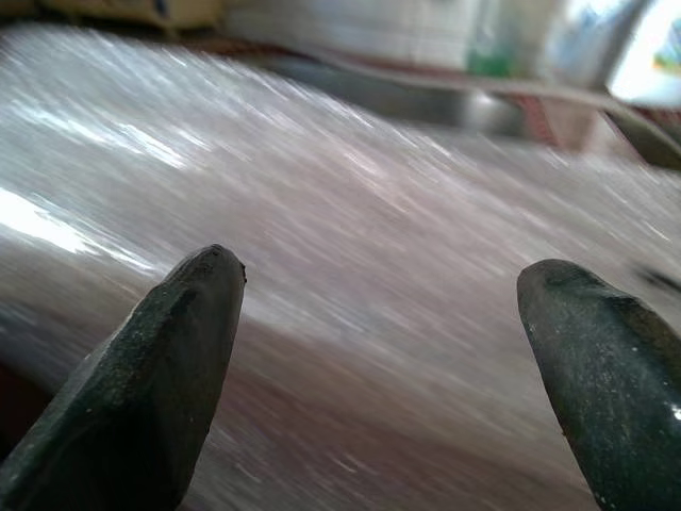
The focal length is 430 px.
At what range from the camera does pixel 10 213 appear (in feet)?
0.621

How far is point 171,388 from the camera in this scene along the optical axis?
64mm

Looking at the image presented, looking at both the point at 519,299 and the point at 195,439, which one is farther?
the point at 519,299

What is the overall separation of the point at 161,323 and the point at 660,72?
674 mm

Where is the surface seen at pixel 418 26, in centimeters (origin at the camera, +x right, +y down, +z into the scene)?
(12.4, -34.4, 64.2)

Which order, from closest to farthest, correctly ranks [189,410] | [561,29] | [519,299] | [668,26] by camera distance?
[189,410] → [519,299] → [668,26] → [561,29]

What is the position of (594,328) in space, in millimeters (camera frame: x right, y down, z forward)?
(44, 13, 72)

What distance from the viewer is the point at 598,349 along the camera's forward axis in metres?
0.071

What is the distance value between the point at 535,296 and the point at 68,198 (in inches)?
7.79

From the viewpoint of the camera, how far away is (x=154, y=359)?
0.061 metres

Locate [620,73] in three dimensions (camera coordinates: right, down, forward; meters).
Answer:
(0.373, -0.233, 0.550)

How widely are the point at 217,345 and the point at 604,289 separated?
0.075 meters

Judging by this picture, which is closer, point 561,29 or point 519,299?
point 519,299

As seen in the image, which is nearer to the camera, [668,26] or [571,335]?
[571,335]

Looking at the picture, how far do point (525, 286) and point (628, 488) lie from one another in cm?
4.6

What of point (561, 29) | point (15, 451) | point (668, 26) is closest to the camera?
point (15, 451)

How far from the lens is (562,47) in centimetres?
60.6

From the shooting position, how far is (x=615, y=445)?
0.219 feet

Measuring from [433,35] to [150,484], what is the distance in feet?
2.326

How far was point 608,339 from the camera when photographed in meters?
0.069

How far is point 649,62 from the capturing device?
523 millimetres

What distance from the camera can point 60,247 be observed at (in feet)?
0.594
